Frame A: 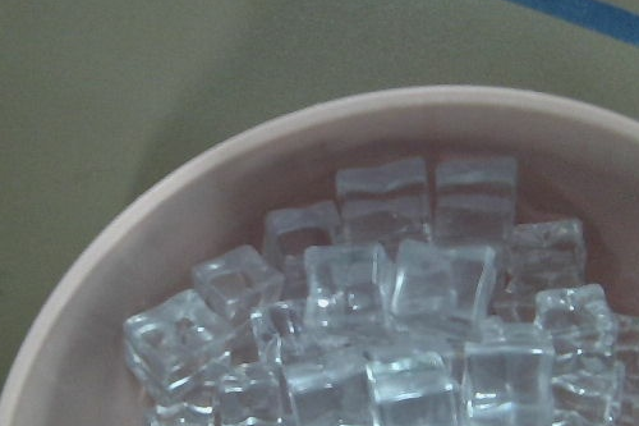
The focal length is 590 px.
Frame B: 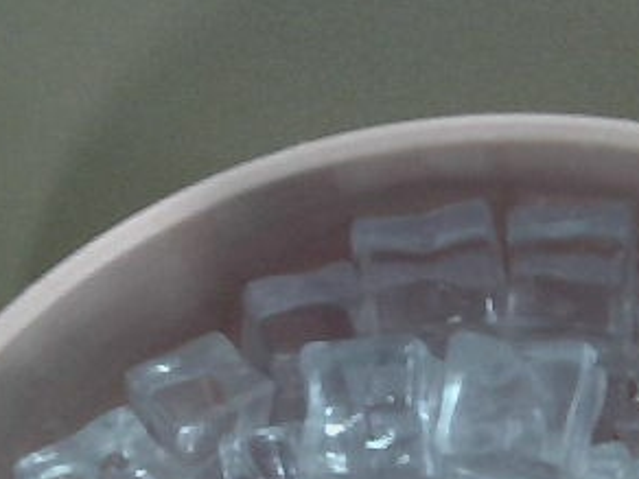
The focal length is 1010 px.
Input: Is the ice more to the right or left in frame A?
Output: left
